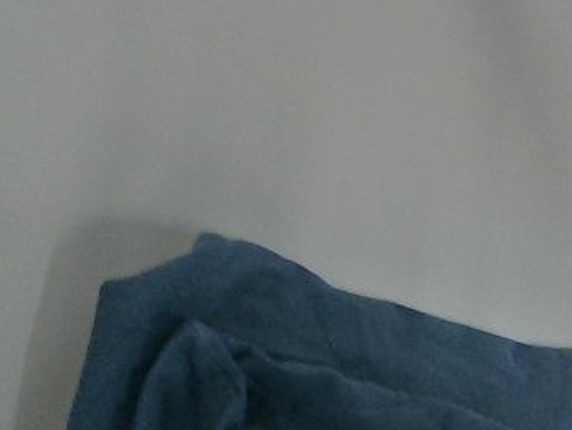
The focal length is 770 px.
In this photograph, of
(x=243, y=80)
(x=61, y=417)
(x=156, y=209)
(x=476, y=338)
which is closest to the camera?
(x=61, y=417)

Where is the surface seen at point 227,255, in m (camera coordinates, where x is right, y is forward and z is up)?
(-0.023, 0.304, -0.016)

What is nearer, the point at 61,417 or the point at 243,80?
the point at 61,417

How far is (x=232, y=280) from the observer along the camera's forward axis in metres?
0.304

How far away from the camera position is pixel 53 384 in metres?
0.252

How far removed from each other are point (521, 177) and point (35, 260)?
29.0cm

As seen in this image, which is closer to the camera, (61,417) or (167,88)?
(61,417)

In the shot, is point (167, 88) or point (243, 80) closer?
point (167, 88)

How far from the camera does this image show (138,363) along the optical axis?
271 millimetres

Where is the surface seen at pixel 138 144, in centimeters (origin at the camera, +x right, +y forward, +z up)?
(-5.6, 29.6, 2.7)

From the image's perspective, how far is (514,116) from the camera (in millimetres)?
454

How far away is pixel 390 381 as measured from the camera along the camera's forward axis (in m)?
0.340

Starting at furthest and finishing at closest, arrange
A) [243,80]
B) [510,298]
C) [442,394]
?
[510,298] > [442,394] > [243,80]

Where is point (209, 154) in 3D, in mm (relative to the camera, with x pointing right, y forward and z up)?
(-31, 315, 25)

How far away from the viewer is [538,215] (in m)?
0.446

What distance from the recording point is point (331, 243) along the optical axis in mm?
345

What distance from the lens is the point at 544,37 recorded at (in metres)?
0.493

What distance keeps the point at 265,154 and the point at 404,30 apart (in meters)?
0.128

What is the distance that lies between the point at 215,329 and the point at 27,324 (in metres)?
0.071

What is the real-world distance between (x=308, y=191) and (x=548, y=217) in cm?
18.2

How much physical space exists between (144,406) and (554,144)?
31.8cm

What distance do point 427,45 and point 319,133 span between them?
0.104 metres

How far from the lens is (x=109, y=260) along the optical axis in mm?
277
